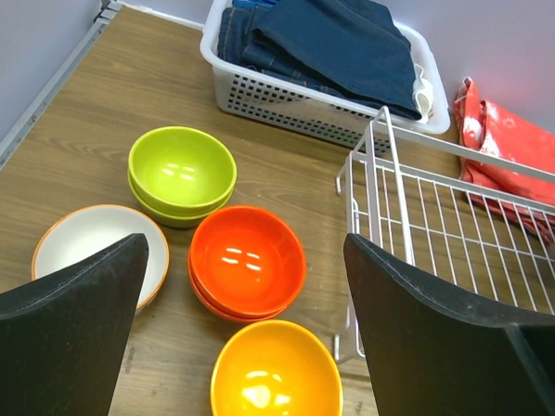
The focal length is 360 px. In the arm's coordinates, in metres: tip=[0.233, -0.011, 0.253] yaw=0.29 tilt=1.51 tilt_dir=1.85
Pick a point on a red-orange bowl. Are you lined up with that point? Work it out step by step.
Red-orange bowl: at (249, 258)
Where the gripper would land if lowered vertically: (185, 365)
Gap right in the picture ≈ 0.048 m
Gap up in the picture ≈ 0.095 m
Picture right, in the arm's axes = (cos(yaw), sin(yaw)) = (cos(0.29), sin(0.29)) = (0.958, 0.286)
Picture up, in the arm's axes = (-sin(yaw), cos(yaw)) = (-0.286, 0.958)
Move = gap right × picture right + gap up × picture up = 0.048 × (0.958, 0.286) + 0.095 × (-0.286, 0.958) = (0.019, 0.105) m
Goal = tip + move = (0.233, -0.011) + (0.019, 0.105) = (0.252, 0.094) m
Length of the move = √(0.019² + 0.105²) = 0.107 m
Lined up (within 0.02 m)? 0.107 ≥ 0.02, so no
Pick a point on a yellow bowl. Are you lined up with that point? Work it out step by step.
Yellow bowl: at (273, 370)
Where the gripper would land if lowered vertically: (185, 365)
Gap right in the picture ≈ 0.077 m
Gap up in the picture ≈ -0.005 m
Picture right, in the arm's axes = (cos(yaw), sin(yaw)) = (cos(0.29), sin(0.29)) = (0.958, 0.286)
Picture up, in the arm's axes = (-sin(yaw), cos(yaw)) = (-0.286, 0.958)
Move = gap right × picture right + gap up × picture up = 0.077 × (0.958, 0.286) + (-0.005) × (-0.286, 0.958) = (0.075, 0.017) m
Goal = tip + move = (0.233, -0.011) + (0.075, 0.017) = (0.308, 0.006) m
Length of the move = √(0.075² + 0.017²) = 0.077 m
Lined up (within 0.02 m)? 0.077 ≥ 0.02, so no
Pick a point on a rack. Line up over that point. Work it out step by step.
Rack: at (419, 214)
Where the gripper would land if lowered vertically: (185, 365)
Gap right in the picture ≈ 0.308 m
Gap up in the picture ≈ 0.219 m
Picture right, in the arm's axes = (cos(yaw), sin(yaw)) = (cos(0.29), sin(0.29)) = (0.958, 0.286)
Picture up, in the arm's axes = (-sin(yaw), cos(yaw)) = (-0.286, 0.958)
Move = gap right × picture right + gap up × picture up = 0.308 × (0.958, 0.286) + 0.219 × (-0.286, 0.958) = (0.232, 0.298) m
Goal = tip + move = (0.233, -0.011) + (0.232, 0.298) = (0.465, 0.287) m
Length of the move = √(0.232² + 0.298²) = 0.378 m
Lined up already (within 0.02 m)? 0.378 ≥ 0.02, so no
